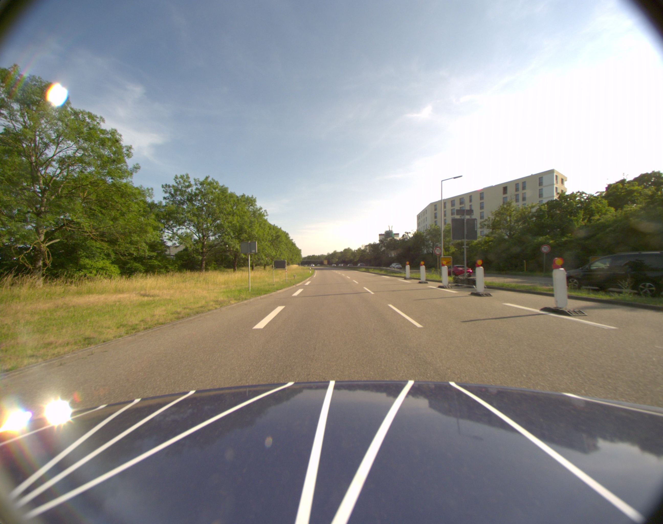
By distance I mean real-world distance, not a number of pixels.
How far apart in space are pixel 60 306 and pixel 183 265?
107 ft

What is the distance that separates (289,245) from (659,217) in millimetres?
54202

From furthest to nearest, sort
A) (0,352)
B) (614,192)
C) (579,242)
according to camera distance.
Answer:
1. (614,192)
2. (579,242)
3. (0,352)

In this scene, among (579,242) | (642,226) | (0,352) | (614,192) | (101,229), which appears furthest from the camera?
(614,192)

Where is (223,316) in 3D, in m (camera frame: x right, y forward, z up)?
(-3.70, 7.87, -1.76)

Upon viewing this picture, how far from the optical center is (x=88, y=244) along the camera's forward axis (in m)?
16.9

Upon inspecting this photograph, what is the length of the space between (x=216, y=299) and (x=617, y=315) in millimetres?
13768

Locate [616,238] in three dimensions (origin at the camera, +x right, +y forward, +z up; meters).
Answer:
(23.84, 19.58, 2.22)

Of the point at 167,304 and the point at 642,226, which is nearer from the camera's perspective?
the point at 167,304

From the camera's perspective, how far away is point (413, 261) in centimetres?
6408

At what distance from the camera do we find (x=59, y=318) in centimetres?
716

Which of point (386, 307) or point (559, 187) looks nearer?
point (386, 307)

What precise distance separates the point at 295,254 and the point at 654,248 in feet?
226

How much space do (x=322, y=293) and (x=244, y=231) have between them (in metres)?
15.9

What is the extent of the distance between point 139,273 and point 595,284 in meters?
31.6

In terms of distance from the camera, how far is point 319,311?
8243 millimetres

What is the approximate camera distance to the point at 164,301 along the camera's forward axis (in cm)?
1010

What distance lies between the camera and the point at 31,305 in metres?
7.82

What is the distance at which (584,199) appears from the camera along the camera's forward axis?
29.3 meters

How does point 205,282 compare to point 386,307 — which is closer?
point 386,307

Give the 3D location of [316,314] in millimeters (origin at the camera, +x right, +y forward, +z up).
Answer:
(-567, 7820, -1658)

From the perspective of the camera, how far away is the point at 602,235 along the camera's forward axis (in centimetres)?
2037

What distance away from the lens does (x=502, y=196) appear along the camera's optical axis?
2548 inches
